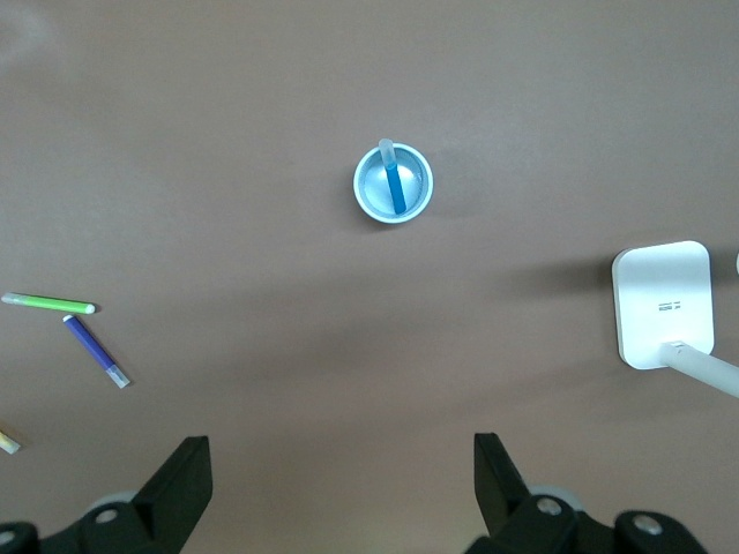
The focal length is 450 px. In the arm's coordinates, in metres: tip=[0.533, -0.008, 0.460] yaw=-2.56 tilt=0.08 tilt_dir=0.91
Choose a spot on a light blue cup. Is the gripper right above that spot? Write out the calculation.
Light blue cup: pixel (417, 162)
Going straight down, the gripper lands at: (387, 274)
Offset right in the image ≈ 0.040 m
Offset up in the image ≈ 0.144 m
Image right, in the arm's axes = (cos(yaw), sin(yaw)) = (cos(-2.56), sin(-2.56)) = (-0.836, -0.549)
Image up, in the arm's axes = (-sin(yaw), cos(yaw)) = (0.549, -0.836)
Move = offset right · image right + offset up · image up = 0.040 · (-0.836, -0.549) + 0.144 · (0.549, -0.836) = (0.046, -0.142) m
Goal = tip + move = (0.533, -0.008) + (0.046, -0.142) = (0.579, -0.150) m
Distance to move = √(0.046² + (-0.142)²) = 0.149 m
Lined up (within 0.02 m)? 0.149 ≥ 0.02, so no
